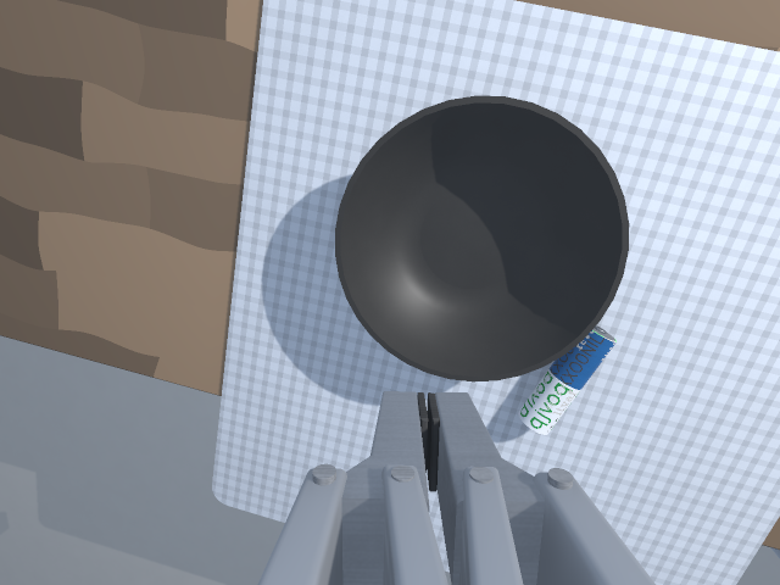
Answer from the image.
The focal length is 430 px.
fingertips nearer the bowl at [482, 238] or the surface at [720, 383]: the bowl
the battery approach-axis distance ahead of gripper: 11.6 cm
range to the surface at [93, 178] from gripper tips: 27.7 cm
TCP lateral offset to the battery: right by 8.9 cm
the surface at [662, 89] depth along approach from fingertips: 12.0 cm
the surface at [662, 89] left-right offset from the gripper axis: right by 12.6 cm
